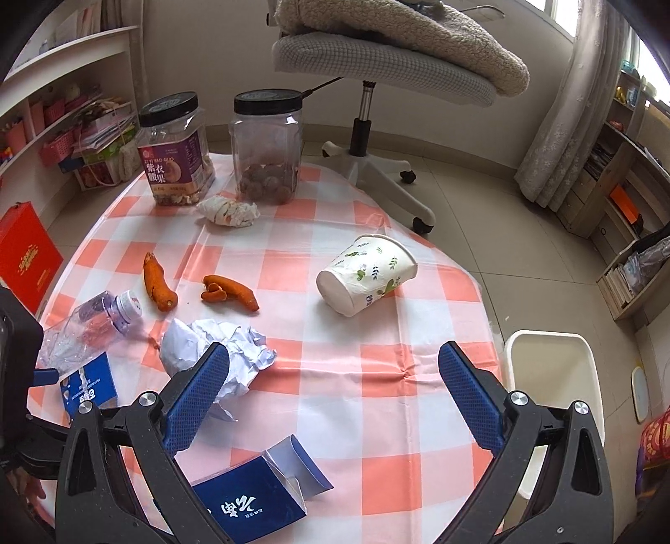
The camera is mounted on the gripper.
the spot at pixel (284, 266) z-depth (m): 0.296
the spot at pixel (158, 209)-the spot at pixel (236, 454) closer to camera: spot at pixel (236, 454)
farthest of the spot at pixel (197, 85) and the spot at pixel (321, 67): spot at pixel (197, 85)
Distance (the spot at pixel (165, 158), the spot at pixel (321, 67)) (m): 0.272
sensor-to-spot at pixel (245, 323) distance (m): 0.246
